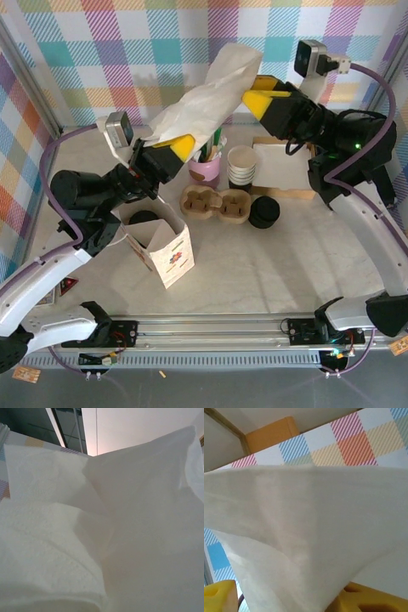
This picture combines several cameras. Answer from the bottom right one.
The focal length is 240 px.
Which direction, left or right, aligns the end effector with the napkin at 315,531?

Right.

